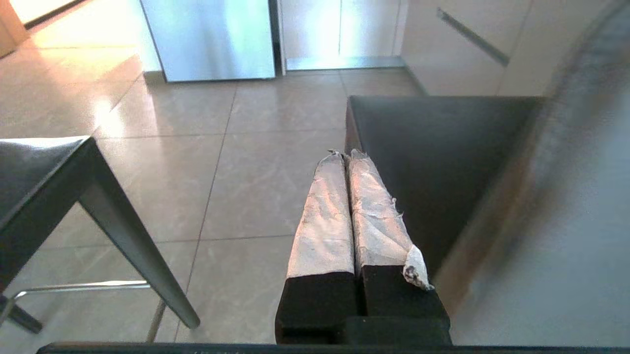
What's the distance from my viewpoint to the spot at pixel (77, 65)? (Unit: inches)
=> 76.2 inches
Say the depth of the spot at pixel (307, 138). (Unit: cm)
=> 140.0 centimeters
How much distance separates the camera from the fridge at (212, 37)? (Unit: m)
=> 1.629 meters
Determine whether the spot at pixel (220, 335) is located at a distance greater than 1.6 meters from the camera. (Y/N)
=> N
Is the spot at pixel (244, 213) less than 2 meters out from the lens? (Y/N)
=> Y
